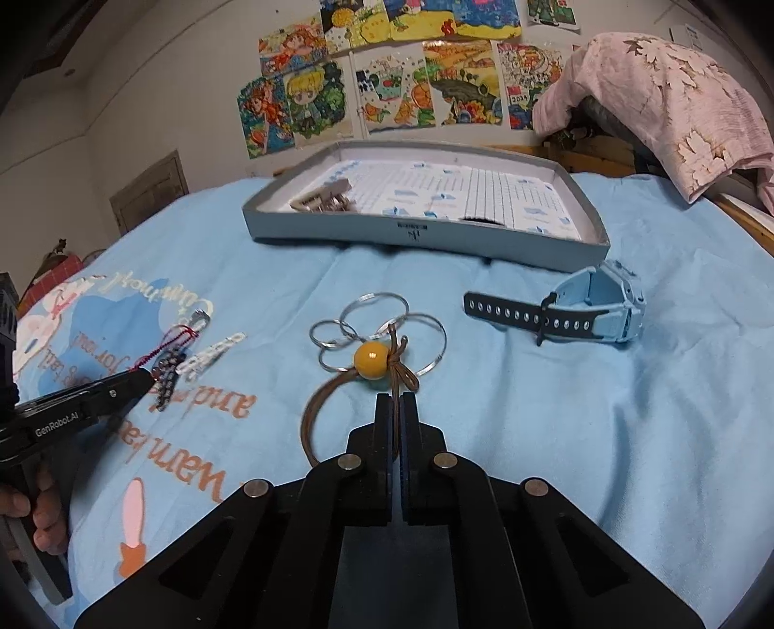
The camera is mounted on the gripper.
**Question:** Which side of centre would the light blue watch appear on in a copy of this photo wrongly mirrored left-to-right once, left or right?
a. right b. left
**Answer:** b.

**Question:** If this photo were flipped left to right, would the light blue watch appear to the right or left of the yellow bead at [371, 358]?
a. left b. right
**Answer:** a.

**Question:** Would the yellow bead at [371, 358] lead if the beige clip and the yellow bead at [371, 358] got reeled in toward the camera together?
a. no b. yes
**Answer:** b.

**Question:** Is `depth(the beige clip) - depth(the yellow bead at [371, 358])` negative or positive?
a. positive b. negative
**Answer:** a.

